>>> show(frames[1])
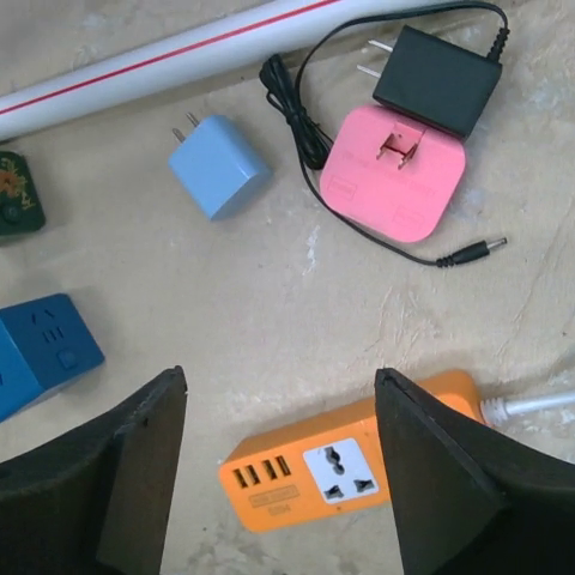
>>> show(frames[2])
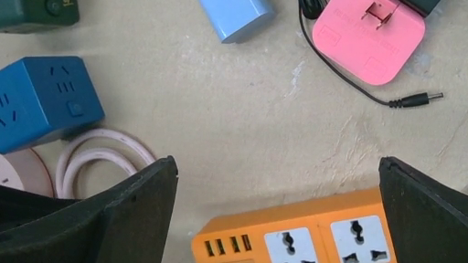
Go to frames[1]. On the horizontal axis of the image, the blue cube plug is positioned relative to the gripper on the left.
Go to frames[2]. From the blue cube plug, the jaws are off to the right as seen in the photo.
